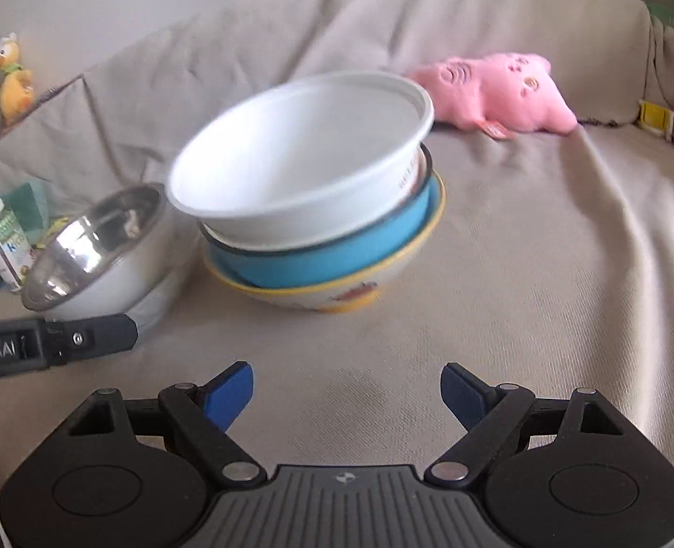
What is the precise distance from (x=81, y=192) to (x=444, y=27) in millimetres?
758

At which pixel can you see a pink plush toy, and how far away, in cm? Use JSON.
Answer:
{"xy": [497, 90], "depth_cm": 39.5}

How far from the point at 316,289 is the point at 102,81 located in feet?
2.09

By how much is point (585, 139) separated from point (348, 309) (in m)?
0.37

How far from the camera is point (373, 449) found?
0.16 metres

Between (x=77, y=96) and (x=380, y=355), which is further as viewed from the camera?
(x=77, y=96)

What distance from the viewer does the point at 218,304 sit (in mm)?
263

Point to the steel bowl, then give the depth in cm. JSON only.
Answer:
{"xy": [98, 247], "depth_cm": 31.5}

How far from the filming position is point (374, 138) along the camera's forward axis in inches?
8.70

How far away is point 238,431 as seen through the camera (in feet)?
0.59

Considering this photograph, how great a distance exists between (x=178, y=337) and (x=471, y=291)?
0.692 feet

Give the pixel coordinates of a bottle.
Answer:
[6, 247]

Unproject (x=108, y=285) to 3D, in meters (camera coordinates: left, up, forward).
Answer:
(0.165, -0.007, 0.218)

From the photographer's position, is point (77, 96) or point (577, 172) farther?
point (77, 96)

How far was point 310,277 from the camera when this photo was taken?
0.549ft

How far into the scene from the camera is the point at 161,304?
0.823ft

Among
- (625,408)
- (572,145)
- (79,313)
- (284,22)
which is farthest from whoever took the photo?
(284,22)

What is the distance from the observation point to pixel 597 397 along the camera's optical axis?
72mm

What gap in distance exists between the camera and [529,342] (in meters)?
0.18

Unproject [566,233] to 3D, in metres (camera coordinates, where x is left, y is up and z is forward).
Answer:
(-0.181, 0.033, 0.238)

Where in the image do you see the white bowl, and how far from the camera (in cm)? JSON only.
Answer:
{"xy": [303, 152], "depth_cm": 24.1}
